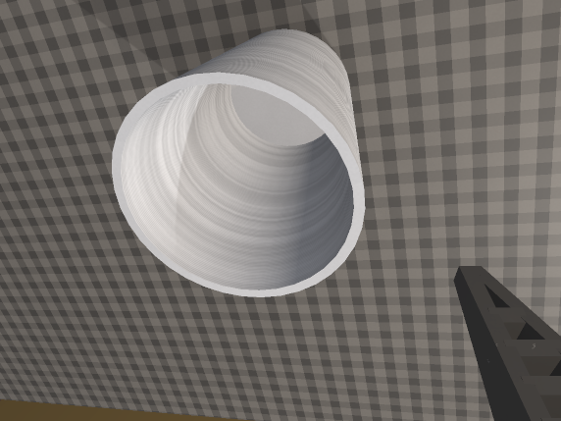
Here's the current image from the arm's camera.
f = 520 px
From the wrist camera, does the point at (63, 26) show up left or right of the gripper? Answer in a sentence.
Answer:
To line up with the point at (63, 26), the gripper must shift left.
If I wanted my jaws lined up with the cup at pixel (246, 168), how far would I slide sideways? Answer in a sentence.
Answer:
Centering the tool tip on the cup at pixel (246, 168) calls for a sideways translation of 5 mm to the right.
What direction, left or right, puts the gripper in line with the point at (385, 246)? Answer in a sentence.
Answer:
Relative to the gripper, the point at (385, 246) is on the right.
Measured only along the gripper's pointing direction, how far away from the fingertips is the point at (49, 213)? Answer in a sentence.
Answer:
In the gripper's forward direction, the gap from the tips to the point at (49, 213) measures 135 mm.
How far ahead along the tool axis is the cup at pixel (246, 168) from the TCP? Answer in a sentence.
Answer:
Ignoring sideways offset, the cup at pixel (246, 168) is ahead of the fingertips along the gripper's pointing direction by 92 mm.
Compute the lateral displacement of the point at (49, 213) from the center of the fingertips. Answer in a sentence.
Answer:
I need to move sideways to line up with the point at (49, 213), and the move is 107 mm to the left.
What is the depth gap between the gripper fingertips and the point at (385, 246), along the approach direction only? Answer in a sentence.
Answer:
The remaining forward travel before the fingers are even with the point at (385, 246) is 95 mm.
